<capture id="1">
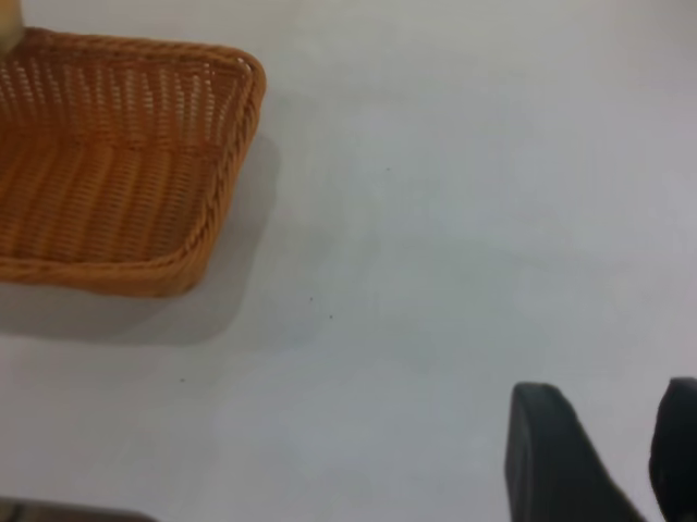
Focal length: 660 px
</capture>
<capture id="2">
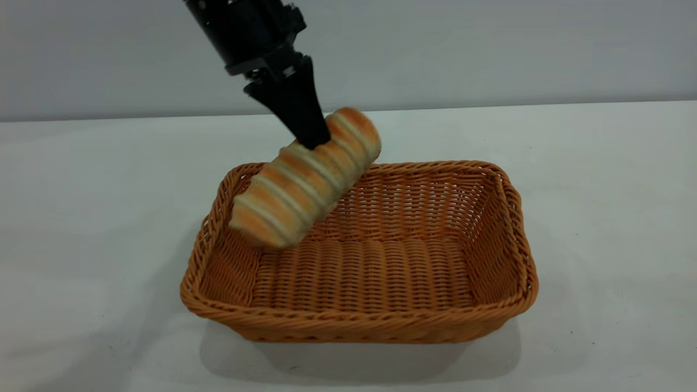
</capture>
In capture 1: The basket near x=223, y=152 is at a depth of 431 mm.
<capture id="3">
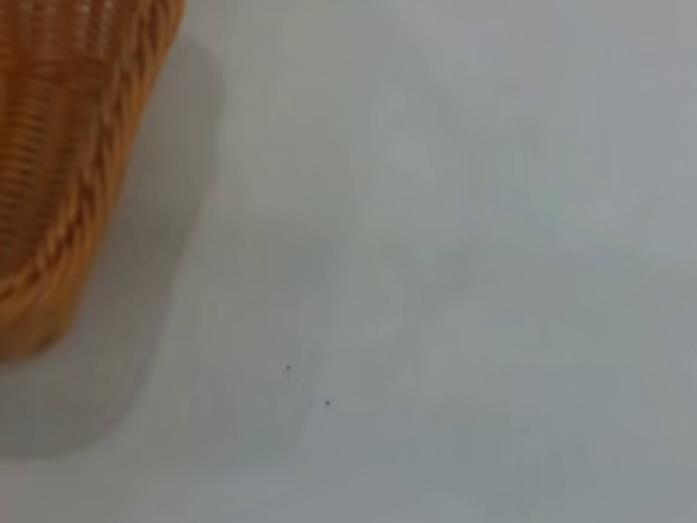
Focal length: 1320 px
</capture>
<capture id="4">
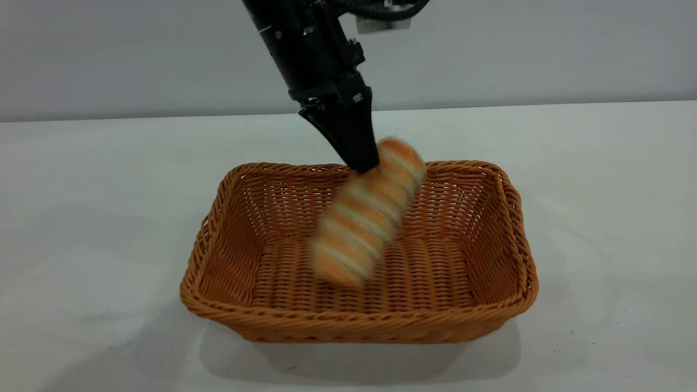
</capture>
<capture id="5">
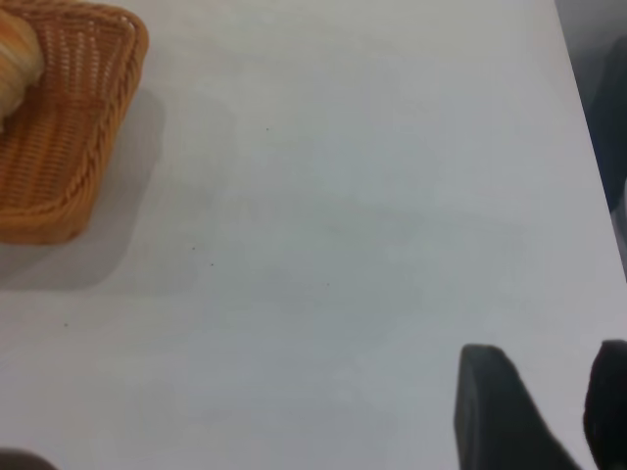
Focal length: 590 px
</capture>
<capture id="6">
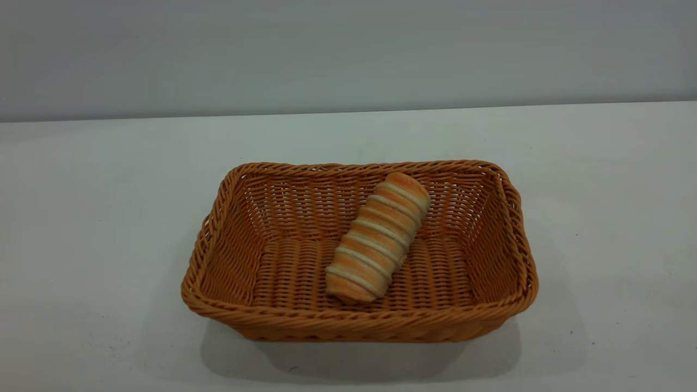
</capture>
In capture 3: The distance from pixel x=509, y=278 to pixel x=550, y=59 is 111 mm.
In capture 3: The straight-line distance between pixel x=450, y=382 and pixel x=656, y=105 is 157 mm.
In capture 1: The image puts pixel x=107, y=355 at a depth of 449 mm.
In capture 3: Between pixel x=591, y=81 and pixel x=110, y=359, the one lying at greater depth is pixel x=591, y=81.
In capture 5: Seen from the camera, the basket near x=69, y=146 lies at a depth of 473 mm.
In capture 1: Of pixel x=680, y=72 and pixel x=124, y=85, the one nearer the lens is pixel x=124, y=85.
